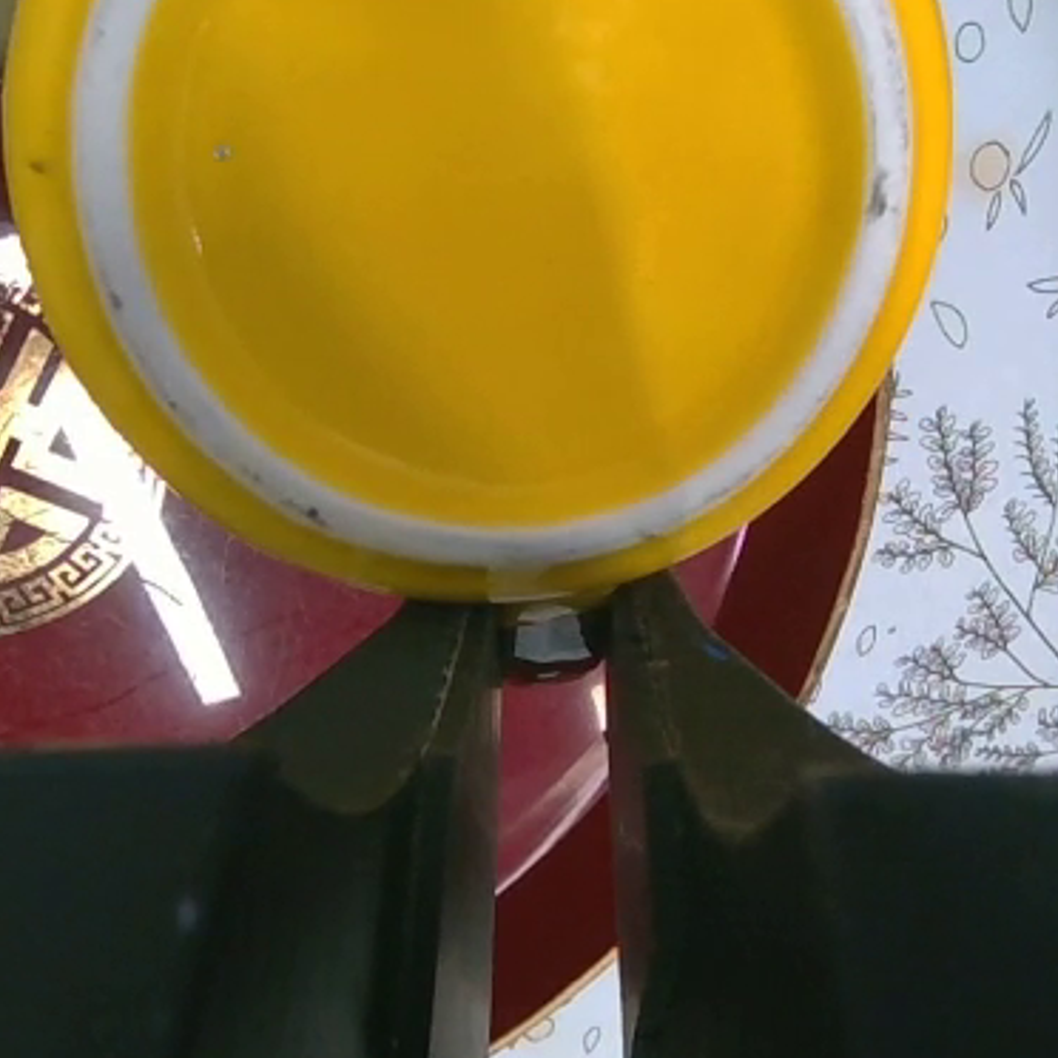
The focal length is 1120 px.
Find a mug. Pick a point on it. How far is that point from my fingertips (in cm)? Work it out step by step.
Where the fingertips would meet: pixel (556, 557), depth ≈ 14.9 cm
Mug: pixel (479, 92), depth ≈ 9.1 cm
Ahead = object depth - fingertip depth = 9.1 - 14.9 = -5.8 cm
Right of the fingertips ≈ -0.6 cm
Down from the fingertips ≈ -4.5 cm
Total distance = √(ahead² + right² + down²) = √((-5.8)² + (-0.6)² + (-4.5)²) = 7.4 cm
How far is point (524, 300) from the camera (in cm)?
9.6
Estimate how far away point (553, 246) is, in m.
0.10
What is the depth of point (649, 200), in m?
0.10
